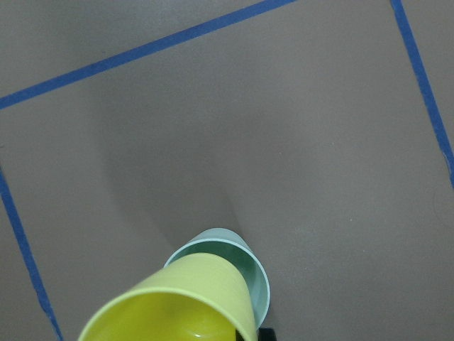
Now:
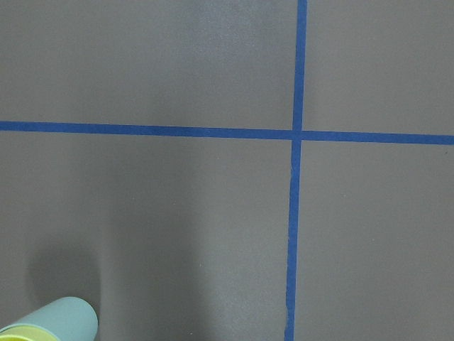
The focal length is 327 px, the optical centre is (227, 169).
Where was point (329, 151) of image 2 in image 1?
out of view
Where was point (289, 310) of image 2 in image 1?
[447, 155]
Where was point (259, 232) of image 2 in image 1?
[383, 83]
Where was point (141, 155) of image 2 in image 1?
[225, 50]
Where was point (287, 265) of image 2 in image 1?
[426, 106]
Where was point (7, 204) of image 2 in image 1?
[105, 159]
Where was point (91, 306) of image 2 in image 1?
[234, 231]
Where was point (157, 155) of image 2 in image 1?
[242, 43]
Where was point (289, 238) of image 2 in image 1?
[417, 76]
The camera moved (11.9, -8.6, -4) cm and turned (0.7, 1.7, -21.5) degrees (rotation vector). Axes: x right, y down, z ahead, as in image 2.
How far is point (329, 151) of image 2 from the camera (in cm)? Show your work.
Match in image 1: out of view, so can't triangulate
Depth: about 34.5 cm
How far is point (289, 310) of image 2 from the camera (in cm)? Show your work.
Match in image 1: (447, 155)
Lens distortion: small
Corrected for the turn = (447, 155) rotated by (-0.7, -1.7, 21.5) degrees = (423, 237)
Shift in x = 423 - 289 = 134 px
Pixels from centre = 423 - 227 = 196 px
Depth = (focal length * move right - pixels from centre * move ahead) / shift = (327 * 11.9 - 196 * (-4)) / 134 = (3891.3 - (-784)) / 134 = 4675.3 / 134 = 34.9 cm
